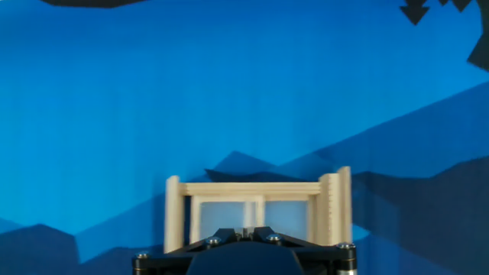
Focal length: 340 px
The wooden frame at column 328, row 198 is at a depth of 10.9 inches.
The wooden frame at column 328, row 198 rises 1.0 inches from the table.
